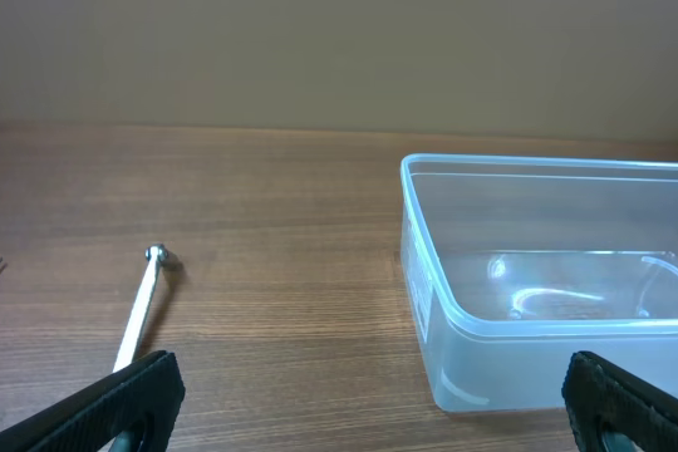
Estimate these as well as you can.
<question>how far forward along the gripper's pointing direction is the container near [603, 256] relative to the finger tips
Answer in a sentence.</question>
<answer>In the gripper's forward direction, the gap from the tips to the container measures 28.0cm.</answer>
<question>Lateral offset direction of the container relative to the TCP: left or right? Answer in a sentence.</question>
<answer>In the photo, the container is found to the right of the gripper.</answer>
